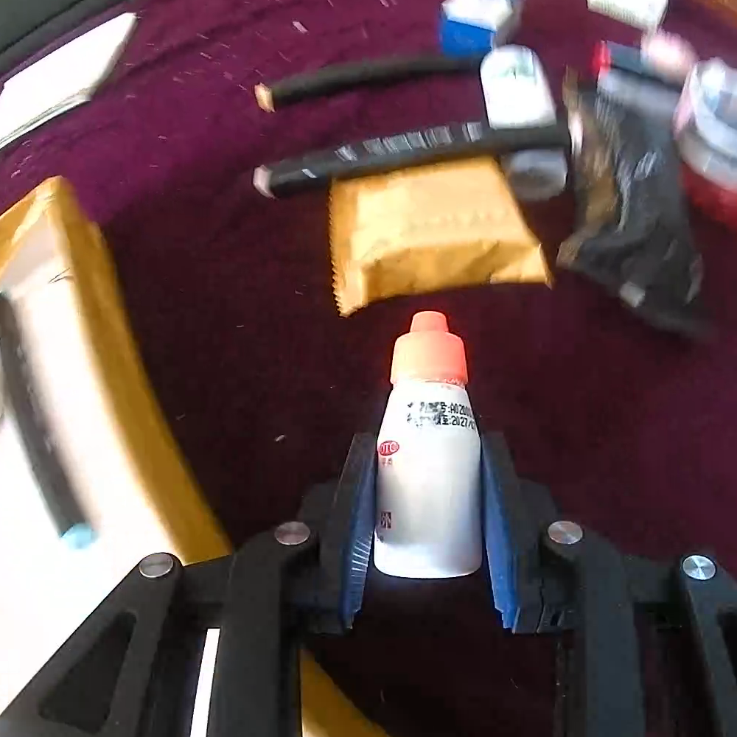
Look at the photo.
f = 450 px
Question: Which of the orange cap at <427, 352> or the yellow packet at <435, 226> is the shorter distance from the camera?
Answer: the orange cap

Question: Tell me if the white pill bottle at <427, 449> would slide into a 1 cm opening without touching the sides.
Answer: no

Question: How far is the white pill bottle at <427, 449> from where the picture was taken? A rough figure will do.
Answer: about 10 cm

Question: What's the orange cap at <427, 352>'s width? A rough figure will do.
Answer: about 2 cm

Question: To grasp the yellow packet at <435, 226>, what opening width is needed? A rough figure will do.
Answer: about 7 cm

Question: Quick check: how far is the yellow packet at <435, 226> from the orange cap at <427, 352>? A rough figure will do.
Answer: about 6 cm

